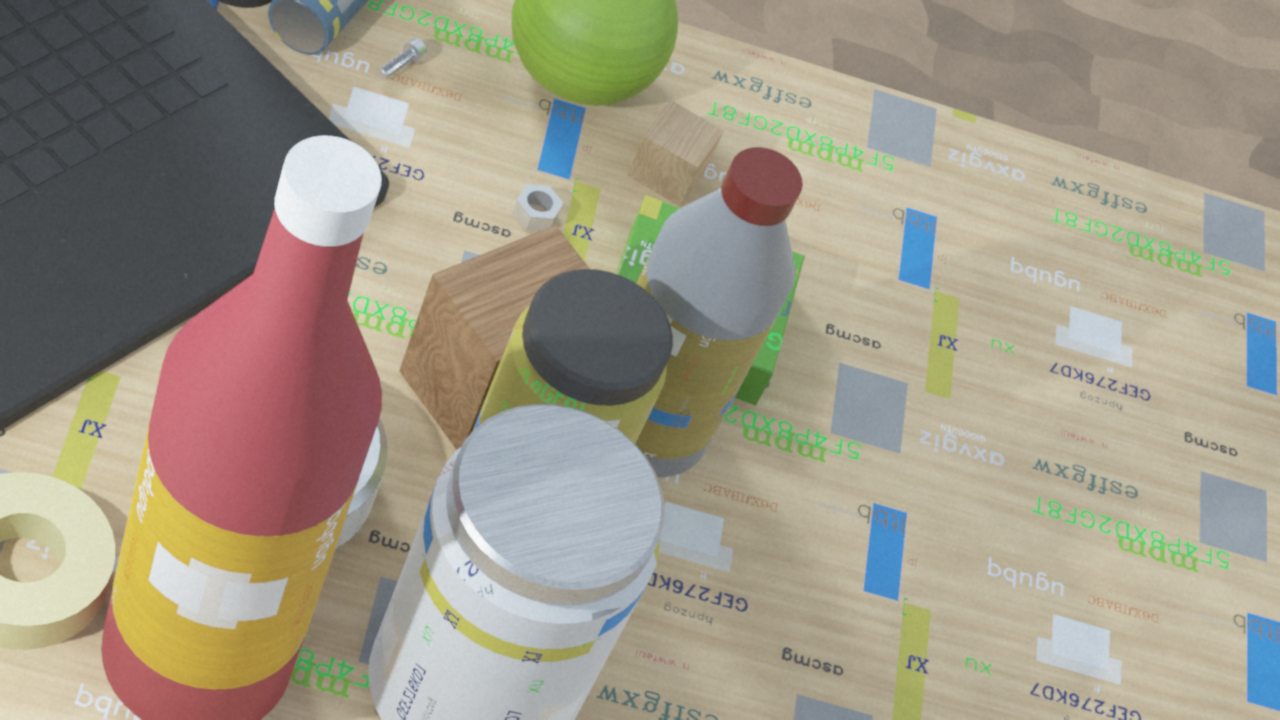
measured depth of the spot at pixel (701,230) (millimetres): 1027
measured depth of the bottle at (250,462) (millimetres): 847
measured depth of the bolt at (409,54) (millimetres): 1226
measured depth of the nut at (540,199) (millimetres): 1200
measured depth of the jar at (520,571) (millimetres): 902
measured depth of the spot at pixel (351,490) (millimetres): 895
range to the spot at pixel (229,24) (millimetres): 1200
the spot at pixel (1014,525) z-depth (millimetres): 1169
